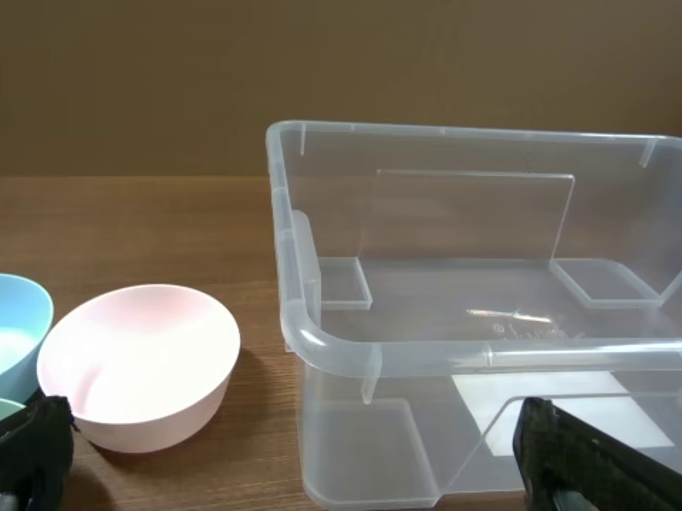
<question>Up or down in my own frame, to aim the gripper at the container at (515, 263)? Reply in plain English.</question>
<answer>To aim directly at the container at (515, 263), the end effector must shift, in its own frame, down.</answer>
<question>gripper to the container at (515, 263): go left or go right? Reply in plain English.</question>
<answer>Compared with the jaws, the container at (515, 263) is off to the right.</answer>
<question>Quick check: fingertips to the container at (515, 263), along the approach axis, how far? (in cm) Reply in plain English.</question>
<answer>Projected onto the approach axis, the distance from the fingertips to the container at (515, 263) comes to 34.3 centimeters.</answer>
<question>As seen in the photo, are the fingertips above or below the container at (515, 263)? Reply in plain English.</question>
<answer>The fingertips appear below the container at (515, 263) in the photo.</answer>
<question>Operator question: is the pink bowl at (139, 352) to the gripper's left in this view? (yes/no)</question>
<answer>yes</answer>
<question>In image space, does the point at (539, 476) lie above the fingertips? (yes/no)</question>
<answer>No.</answer>
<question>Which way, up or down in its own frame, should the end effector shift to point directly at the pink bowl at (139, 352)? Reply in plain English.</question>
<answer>In the tool frame, the vertical direction toward the pink bowl at (139, 352) is down.</answer>
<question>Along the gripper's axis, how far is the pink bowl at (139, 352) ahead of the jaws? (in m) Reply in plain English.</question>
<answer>The approach-axis offset between the TCP and the pink bowl at (139, 352) is 0.195 meters.</answer>
